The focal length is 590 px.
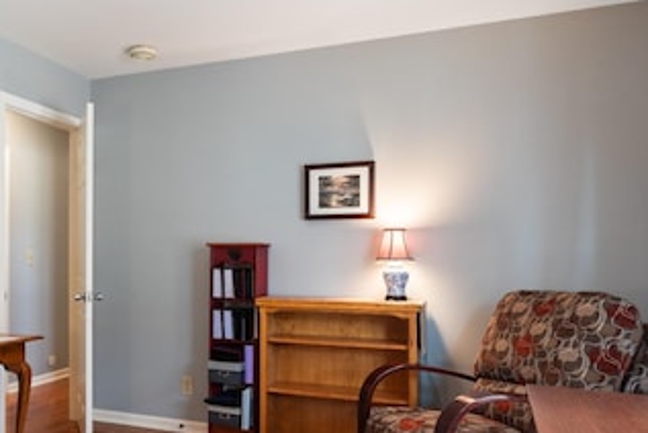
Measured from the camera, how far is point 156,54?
369cm

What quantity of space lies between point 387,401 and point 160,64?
8.38ft

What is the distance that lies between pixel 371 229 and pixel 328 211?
28 cm

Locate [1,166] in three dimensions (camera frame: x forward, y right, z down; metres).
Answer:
(3.13, -1.85, -0.30)

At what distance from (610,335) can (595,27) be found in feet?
5.41

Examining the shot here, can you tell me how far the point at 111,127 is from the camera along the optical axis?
4067 mm

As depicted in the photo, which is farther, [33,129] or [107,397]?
[33,129]

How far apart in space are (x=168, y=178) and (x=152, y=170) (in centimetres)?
14

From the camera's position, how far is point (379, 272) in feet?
11.9

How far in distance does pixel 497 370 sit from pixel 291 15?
2052 millimetres

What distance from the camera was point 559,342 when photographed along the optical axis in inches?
108

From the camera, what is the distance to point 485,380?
2956 mm

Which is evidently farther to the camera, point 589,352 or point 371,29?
point 371,29

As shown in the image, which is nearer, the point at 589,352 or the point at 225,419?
the point at 589,352

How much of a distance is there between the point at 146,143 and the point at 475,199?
2126mm

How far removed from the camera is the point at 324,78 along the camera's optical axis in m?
3.77

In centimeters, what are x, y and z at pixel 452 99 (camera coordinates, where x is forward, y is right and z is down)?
(360, 67, -64)

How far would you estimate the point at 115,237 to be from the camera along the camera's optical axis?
13.2 ft

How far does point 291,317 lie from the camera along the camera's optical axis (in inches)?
143

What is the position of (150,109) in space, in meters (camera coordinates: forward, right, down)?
(4.02, -1.21, -0.74)

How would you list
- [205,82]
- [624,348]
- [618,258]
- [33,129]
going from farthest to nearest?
[33,129] > [205,82] > [618,258] > [624,348]

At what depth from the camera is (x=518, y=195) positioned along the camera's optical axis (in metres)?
3.49

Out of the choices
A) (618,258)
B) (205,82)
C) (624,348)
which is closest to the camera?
(624,348)
